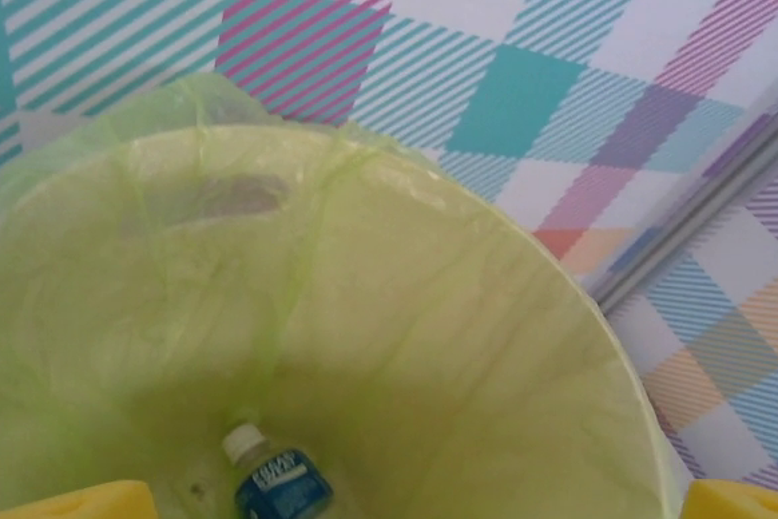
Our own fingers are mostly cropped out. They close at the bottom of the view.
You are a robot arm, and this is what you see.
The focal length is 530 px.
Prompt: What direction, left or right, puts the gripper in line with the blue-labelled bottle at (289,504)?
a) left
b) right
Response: a) left

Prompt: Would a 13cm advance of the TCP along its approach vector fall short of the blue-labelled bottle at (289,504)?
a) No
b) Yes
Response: b) Yes

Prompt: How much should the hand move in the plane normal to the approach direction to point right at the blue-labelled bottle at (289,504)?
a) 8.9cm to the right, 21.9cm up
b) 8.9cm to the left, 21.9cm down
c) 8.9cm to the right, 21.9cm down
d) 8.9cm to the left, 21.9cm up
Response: b) 8.9cm to the left, 21.9cm down

